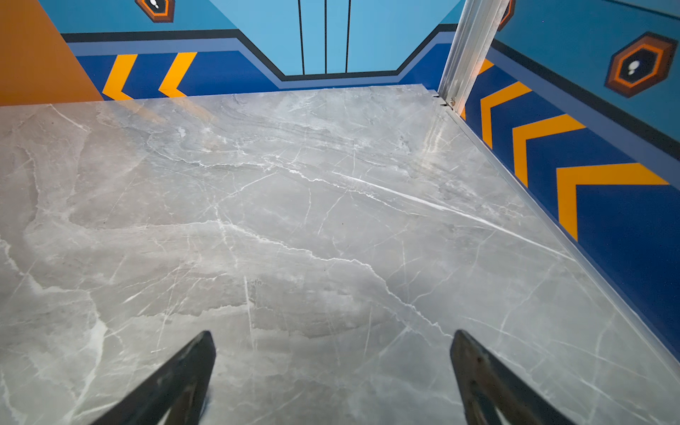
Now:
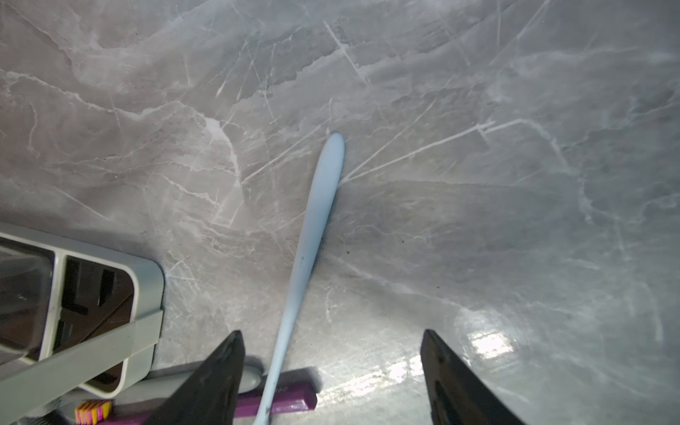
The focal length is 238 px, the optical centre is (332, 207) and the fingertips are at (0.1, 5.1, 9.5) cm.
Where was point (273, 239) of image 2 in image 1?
out of view
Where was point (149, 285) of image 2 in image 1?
out of view
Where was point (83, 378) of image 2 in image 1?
out of view
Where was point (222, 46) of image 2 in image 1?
[160, 261]
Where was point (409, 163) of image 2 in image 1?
out of view
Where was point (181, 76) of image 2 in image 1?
[109, 271]
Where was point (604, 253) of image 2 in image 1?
out of view
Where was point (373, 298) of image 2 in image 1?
out of view
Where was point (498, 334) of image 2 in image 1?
out of view
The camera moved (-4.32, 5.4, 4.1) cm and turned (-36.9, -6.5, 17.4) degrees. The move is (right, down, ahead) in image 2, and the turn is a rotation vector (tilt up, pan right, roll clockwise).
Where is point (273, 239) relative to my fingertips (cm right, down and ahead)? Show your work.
Match in image 1: out of view, so can't triangulate
Depth by eye ≈ 15.6 cm
Right of the camera ≈ -3.9 cm
Down from the camera ≈ 1.9 cm
From the fingertips = (right, down, depth) − fingertips = (-3.9, 1.9, 15.6) − (0.1, 5.1, 9.5) = (-4.0, -3.2, 6.1) cm
Between the fingers? no
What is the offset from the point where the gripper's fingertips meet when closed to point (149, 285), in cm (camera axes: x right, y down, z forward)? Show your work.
Match in image 1: out of view, so can't triangulate
Depth by eye ≈ 16.1 cm
Right of the camera ≈ -12.3 cm
Down from the camera ≈ 4.9 cm
From the fingertips = (right, down, depth) − fingertips = (-12.3, 4.9, 16.1) − (0.1, 5.1, 9.5) = (-12.4, -0.2, 6.6) cm
Between the fingers? no
